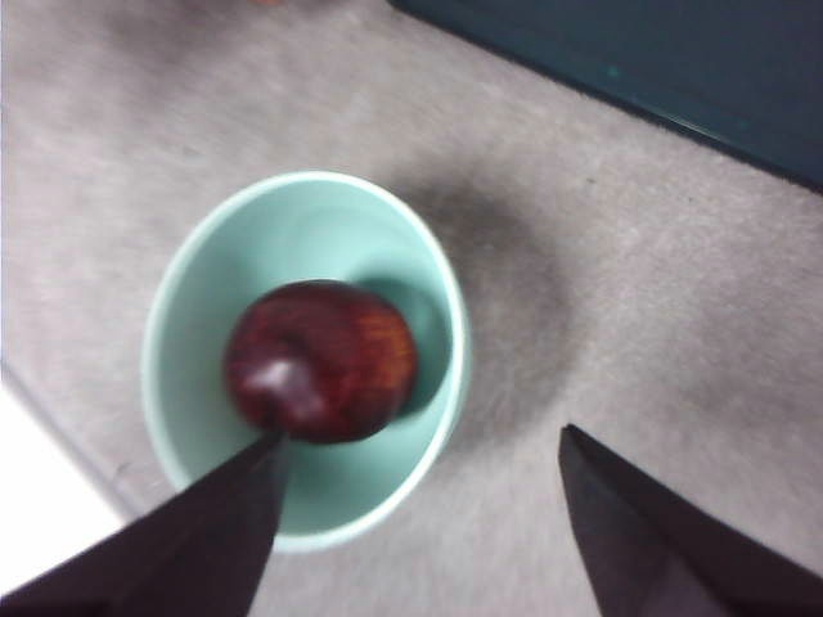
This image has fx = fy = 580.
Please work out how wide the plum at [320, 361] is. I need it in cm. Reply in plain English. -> The real width of the plum at [320, 361] is roughly 6.4cm.
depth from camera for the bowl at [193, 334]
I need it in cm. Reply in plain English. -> The bowl at [193, 334] appears at a camera distance of 20.9cm.
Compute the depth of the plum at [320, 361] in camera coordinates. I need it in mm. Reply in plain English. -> Relative to the camera, the plum at [320, 361] sits at a depth of 183mm.
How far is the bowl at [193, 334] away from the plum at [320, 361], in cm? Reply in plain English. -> distance from the bowl at [193, 334] to the plum at [320, 361] is roughly 5.7cm
